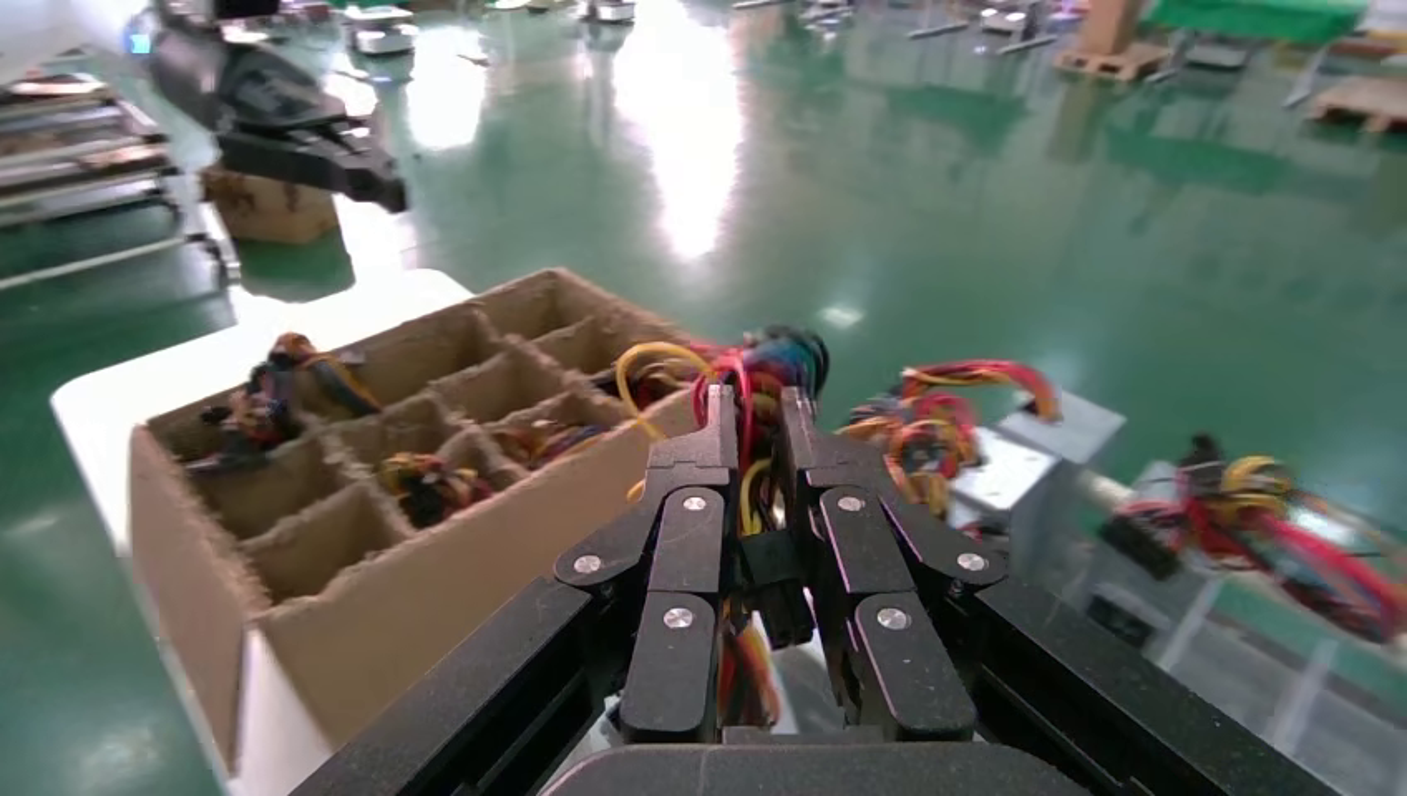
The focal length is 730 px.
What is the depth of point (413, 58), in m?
5.608
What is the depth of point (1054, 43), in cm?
661.8
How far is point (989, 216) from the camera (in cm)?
363.3
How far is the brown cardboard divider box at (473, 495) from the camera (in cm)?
51.1
